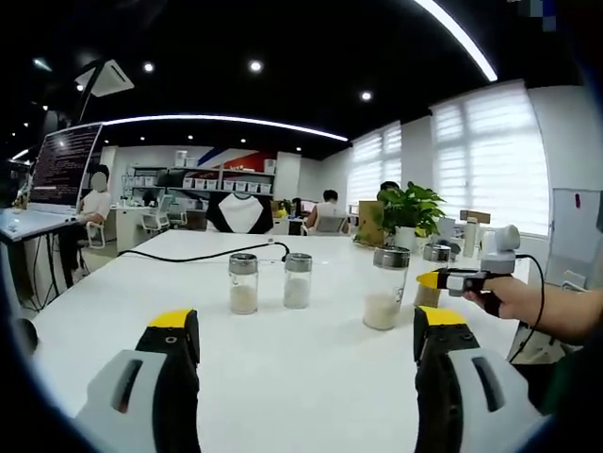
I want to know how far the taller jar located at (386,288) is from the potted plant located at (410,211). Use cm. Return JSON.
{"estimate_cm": 73}
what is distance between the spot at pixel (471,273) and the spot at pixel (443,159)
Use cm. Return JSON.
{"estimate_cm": 264}
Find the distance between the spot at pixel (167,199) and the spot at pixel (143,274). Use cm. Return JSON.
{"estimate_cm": 295}
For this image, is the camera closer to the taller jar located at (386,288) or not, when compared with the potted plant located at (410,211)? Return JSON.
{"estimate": true}
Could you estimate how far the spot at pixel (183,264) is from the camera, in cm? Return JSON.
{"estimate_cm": 45}
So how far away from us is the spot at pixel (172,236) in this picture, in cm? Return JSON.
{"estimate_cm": 78}
